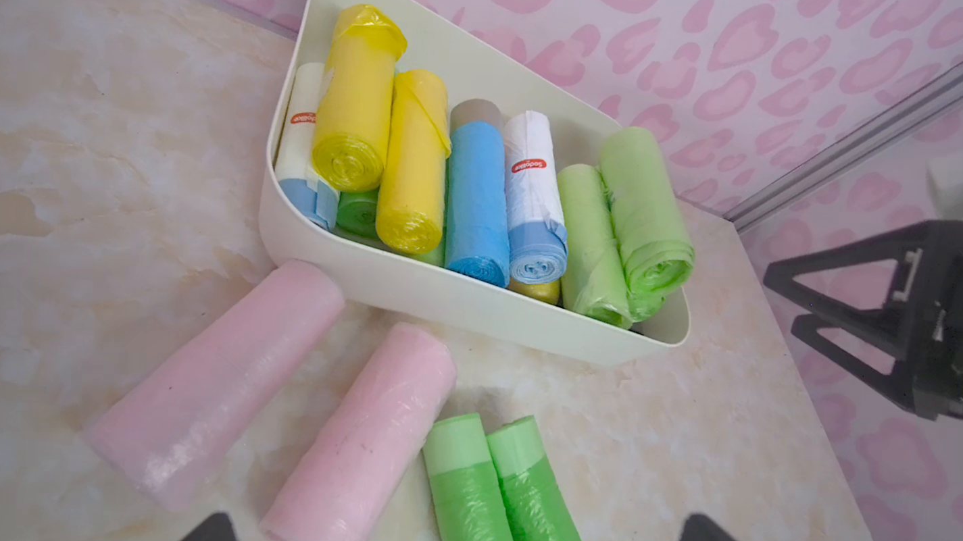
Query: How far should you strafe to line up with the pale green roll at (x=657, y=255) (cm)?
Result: Close to 14.5 cm right.
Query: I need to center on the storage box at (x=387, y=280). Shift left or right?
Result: Looks like left.
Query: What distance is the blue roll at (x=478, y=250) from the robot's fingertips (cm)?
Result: Estimated at 20.8 cm.
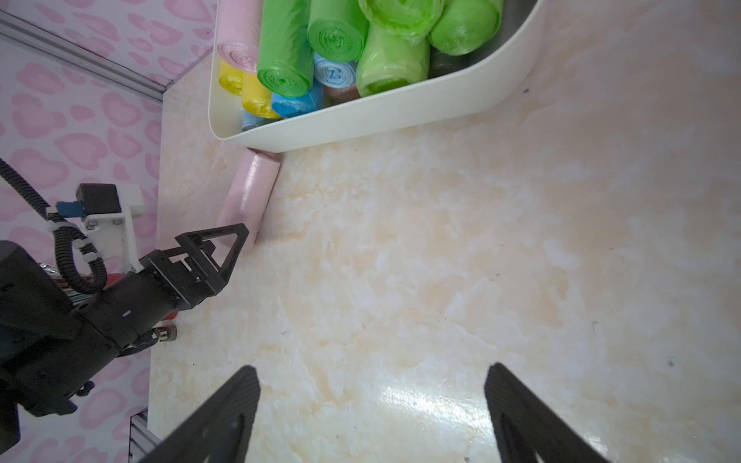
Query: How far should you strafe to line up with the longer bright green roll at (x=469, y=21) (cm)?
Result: Close to 6.3 cm right.
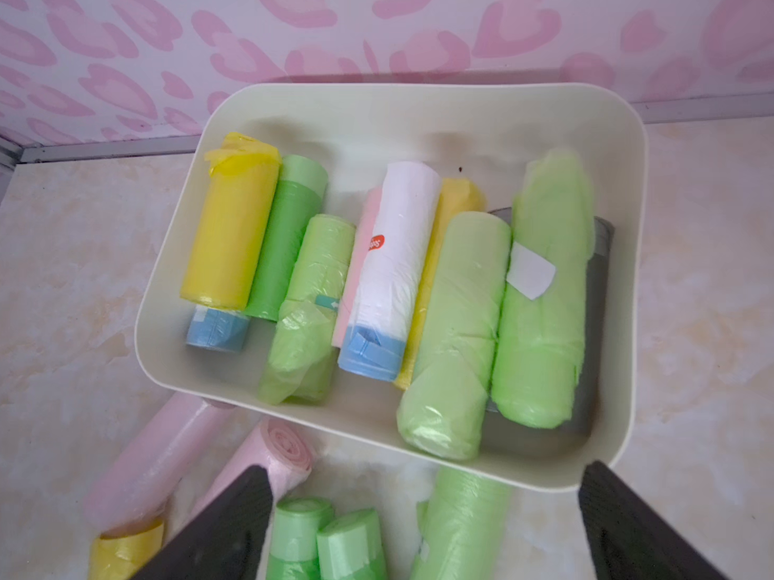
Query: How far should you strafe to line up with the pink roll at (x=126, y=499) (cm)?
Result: Close to 23.7 cm left.
